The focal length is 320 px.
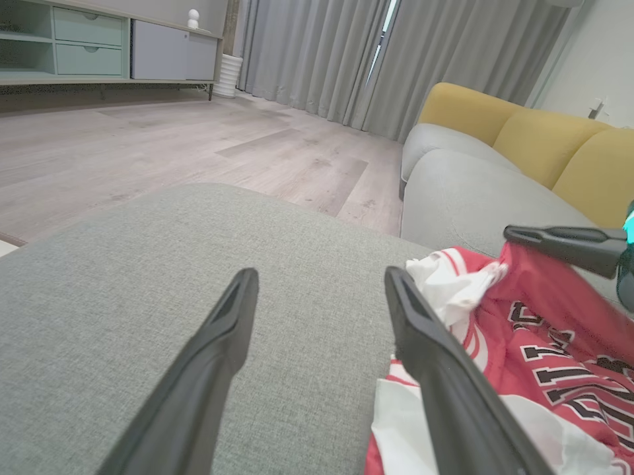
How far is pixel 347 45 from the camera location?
323.4 cm

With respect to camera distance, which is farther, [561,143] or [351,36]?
[351,36]

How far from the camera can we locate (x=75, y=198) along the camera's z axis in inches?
38.18

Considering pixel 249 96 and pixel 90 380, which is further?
pixel 249 96

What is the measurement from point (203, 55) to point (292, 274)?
2671 millimetres

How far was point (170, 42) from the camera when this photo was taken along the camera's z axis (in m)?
2.06

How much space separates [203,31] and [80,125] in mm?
1274

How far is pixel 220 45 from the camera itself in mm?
2574

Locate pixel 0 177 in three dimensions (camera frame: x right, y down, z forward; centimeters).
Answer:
(-97.2, -18.8, 96.5)

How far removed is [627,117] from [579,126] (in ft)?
1.30

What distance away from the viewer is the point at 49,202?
92.1 centimetres

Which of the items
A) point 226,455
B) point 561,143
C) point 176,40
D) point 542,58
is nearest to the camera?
point 226,455

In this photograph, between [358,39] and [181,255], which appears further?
[358,39]

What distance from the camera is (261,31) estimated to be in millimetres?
3362

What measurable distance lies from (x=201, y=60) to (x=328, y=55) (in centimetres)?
142.6

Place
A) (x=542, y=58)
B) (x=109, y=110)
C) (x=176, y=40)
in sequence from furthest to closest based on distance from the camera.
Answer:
(x=542, y=58), (x=176, y=40), (x=109, y=110)

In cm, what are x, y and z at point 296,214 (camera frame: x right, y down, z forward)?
(-2.7, -3.1, 43.6)

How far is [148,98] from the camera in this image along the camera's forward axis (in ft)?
7.47

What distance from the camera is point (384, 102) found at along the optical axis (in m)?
3.38

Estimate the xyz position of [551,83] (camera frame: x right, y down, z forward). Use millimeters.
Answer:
(1924, -1267, 2617)

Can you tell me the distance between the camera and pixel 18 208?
0.86 meters

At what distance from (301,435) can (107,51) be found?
7.053 feet

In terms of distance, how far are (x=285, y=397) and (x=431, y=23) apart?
3671 millimetres
